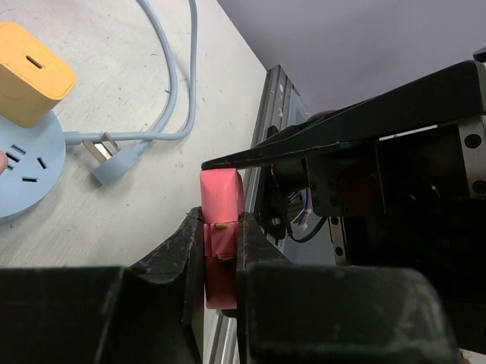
Would the fingertips undershoot the level of the yellow cube-shaped charger near column 36, row 80 were the gripper moved 8.9 cm forward along its axis? Answer: no
To line up with the yellow cube-shaped charger near column 36, row 80, does the gripper go right or left? Answer: left
To place the round light-blue power strip near column 34, row 149 at the yellow cube-shaped charger near column 36, row 80, would a person move it down or up in the picture? Answer: up
To keep away from the round light-blue power strip near column 34, row 149, should the gripper head left or head right? Answer: right
